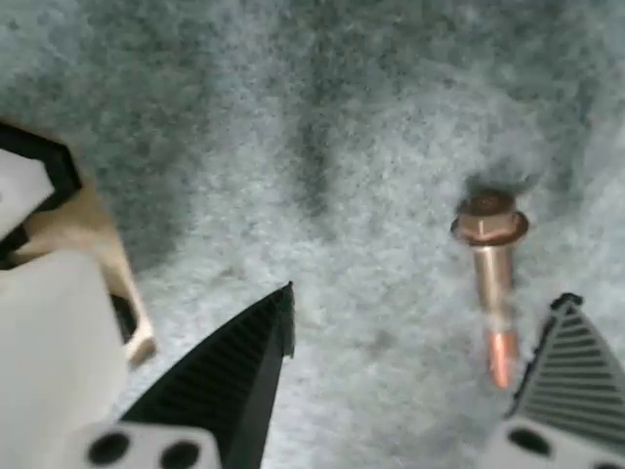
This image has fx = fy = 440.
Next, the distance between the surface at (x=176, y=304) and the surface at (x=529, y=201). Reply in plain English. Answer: The actual distance between the surface at (x=176, y=304) and the surface at (x=529, y=201) is close to 114 mm.
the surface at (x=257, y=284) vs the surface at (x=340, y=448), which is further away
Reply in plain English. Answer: Ranking the surface at (x=257, y=284) and the surface at (x=340, y=448) by depth, the farther comes out as the surface at (x=340, y=448).
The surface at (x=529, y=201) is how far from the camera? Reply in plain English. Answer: From the viewpoint of this photo, the surface at (x=529, y=201) is 130 mm away.
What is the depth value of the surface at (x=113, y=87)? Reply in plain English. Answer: The distance from the camera to the surface at (x=113, y=87) is 116 mm.
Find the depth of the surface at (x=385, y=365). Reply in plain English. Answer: The estimated depth of the surface at (x=385, y=365) from the camera is 156 mm.
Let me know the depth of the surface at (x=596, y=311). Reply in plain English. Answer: Looking through the camera, the surface at (x=596, y=311) is about 147 mm away.
